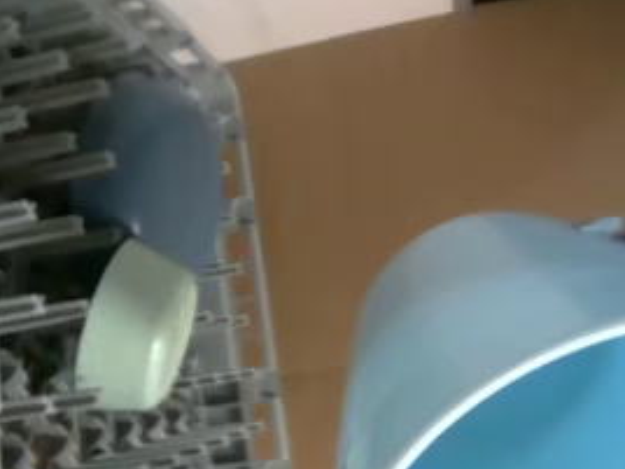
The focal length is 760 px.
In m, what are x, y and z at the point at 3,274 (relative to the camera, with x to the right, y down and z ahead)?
(-0.203, 0.026, 0.503)

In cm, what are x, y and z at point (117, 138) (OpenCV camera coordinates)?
(-13.9, -6.8, 54.9)

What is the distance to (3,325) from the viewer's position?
0.468 metres

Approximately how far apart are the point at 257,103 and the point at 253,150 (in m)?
0.063

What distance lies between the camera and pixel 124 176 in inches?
21.50

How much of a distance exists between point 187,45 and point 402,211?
0.343m

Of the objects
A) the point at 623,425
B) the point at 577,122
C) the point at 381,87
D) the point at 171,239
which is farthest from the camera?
the point at 381,87

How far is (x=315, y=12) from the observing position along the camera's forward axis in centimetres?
91.6

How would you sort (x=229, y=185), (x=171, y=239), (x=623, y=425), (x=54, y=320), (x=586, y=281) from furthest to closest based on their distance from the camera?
(x=229, y=185)
(x=171, y=239)
(x=54, y=320)
(x=623, y=425)
(x=586, y=281)

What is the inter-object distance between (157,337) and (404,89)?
1.937ft

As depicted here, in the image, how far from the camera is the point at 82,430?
57.4 cm

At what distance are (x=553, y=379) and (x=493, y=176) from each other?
2.607 ft

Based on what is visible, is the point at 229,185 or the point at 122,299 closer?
the point at 122,299

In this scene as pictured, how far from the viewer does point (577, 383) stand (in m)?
0.145

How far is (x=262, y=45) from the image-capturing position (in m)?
0.986

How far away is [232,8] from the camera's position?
0.882m

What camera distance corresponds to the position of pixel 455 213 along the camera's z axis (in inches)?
36.19

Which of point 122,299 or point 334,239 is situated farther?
point 334,239

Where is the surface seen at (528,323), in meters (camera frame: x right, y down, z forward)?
(0.022, 0.009, 0.077)

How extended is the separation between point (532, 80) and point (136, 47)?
20.03 inches

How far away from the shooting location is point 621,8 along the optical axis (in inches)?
35.75

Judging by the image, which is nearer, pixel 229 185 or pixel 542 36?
pixel 229 185

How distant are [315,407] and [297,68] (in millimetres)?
432
